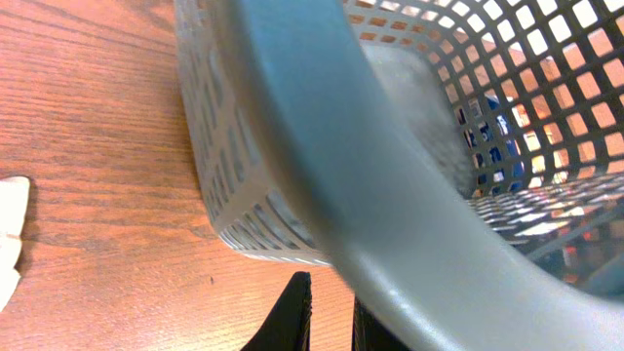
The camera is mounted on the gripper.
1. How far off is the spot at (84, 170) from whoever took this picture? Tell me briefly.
Maybe 10.2 inches.
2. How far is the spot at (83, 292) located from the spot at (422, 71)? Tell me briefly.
approx 16.4 inches
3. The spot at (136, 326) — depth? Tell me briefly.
9.5 inches, roughly.
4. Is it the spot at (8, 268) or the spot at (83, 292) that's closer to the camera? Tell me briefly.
The spot at (8, 268) is the nearer one.
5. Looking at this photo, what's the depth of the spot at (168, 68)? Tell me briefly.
About 12.5 inches from the camera.
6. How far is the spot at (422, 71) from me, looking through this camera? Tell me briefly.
Looks like 15.9 inches.
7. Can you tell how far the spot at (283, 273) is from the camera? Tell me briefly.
The depth is 12.2 inches.
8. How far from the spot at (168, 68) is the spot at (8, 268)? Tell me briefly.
They're about 8.3 inches apart.
